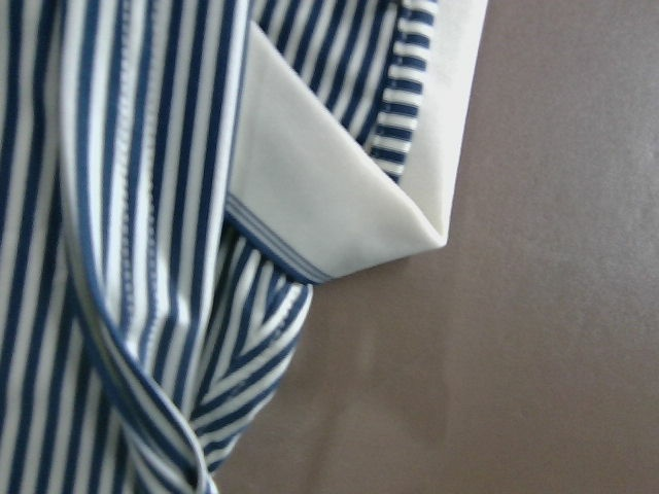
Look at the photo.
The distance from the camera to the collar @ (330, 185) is 13.1 centimeters.
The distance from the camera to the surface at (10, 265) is 11.6 centimeters.
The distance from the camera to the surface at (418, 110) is 13.8 centimeters.
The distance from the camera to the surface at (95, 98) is 11.3 centimeters.
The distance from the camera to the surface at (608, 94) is 17.4 centimeters.
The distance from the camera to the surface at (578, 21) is 16.6 centimeters.
